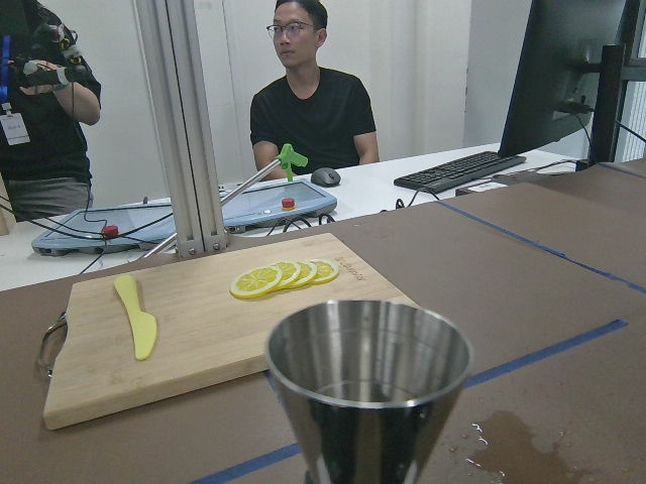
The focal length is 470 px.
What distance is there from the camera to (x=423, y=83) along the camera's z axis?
2443 mm

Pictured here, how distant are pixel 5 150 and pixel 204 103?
1067mm

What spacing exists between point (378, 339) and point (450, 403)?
36 mm

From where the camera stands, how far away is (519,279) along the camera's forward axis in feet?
1.763

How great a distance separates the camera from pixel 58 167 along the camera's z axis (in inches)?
55.60

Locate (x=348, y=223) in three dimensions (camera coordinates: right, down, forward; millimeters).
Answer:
(40, -33, 738)

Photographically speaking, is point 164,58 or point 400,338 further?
point 164,58

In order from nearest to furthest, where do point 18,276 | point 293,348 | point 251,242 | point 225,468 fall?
point 293,348, point 225,468, point 251,242, point 18,276

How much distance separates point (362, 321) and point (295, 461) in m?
0.218

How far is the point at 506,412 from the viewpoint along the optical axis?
13.71 inches

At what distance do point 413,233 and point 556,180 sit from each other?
1.284 feet

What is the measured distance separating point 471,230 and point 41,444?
569mm

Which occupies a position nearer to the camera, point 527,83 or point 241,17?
point 527,83

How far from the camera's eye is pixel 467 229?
0.690 m

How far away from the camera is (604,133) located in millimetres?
1018

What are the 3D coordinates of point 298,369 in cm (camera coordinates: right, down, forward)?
(-0.7, 3.6, 13.4)

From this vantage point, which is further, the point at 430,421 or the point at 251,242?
the point at 251,242

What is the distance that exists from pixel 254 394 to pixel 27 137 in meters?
1.319

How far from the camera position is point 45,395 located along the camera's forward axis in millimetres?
394

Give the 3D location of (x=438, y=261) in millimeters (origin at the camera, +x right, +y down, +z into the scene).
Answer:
(145, 22, 594)

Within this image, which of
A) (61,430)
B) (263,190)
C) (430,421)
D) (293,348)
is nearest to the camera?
(430,421)

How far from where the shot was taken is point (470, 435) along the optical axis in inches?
12.98

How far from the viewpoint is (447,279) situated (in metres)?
0.547
